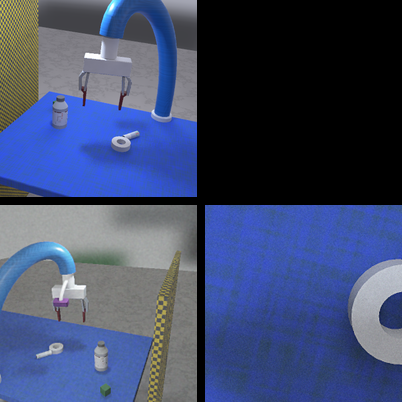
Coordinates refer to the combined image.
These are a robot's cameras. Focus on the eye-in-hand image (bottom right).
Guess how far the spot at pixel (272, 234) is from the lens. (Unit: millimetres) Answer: 270 millimetres.
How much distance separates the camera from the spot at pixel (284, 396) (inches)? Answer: 11.9 inches.
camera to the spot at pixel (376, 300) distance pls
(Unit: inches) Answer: 10.4 inches.
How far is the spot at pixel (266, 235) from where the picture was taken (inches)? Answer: 10.6 inches.
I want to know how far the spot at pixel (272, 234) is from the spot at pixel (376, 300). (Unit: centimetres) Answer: 8.1 centimetres.
